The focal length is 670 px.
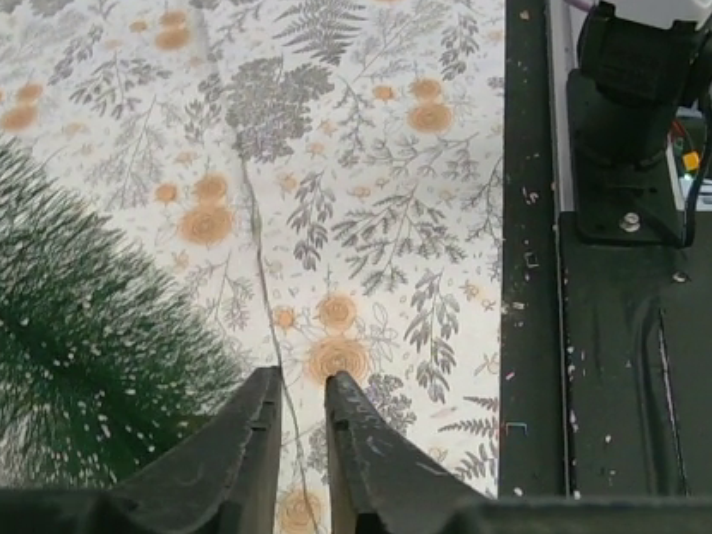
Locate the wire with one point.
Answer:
(266, 284)

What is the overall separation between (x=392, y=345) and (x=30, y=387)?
0.26 meters

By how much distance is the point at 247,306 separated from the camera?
1.602 ft

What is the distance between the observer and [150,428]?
0.872ft

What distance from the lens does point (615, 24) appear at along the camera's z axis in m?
0.45

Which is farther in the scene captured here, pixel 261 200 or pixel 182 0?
pixel 182 0

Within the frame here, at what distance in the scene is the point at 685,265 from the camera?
1.587 feet

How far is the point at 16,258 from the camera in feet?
0.80

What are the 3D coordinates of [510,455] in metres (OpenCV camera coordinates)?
(0.094, 0.116, 0.412)

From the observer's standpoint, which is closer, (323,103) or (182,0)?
(323,103)

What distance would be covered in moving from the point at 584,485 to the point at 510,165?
0.928 feet

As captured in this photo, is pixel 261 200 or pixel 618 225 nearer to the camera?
pixel 618 225

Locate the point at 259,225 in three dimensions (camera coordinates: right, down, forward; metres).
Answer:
(-0.078, -0.033, 0.539)

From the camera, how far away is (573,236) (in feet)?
1.67

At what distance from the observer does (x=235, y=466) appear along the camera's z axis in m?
0.09

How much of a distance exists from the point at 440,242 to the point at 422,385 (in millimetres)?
123

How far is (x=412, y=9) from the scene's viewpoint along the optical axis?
0.72m
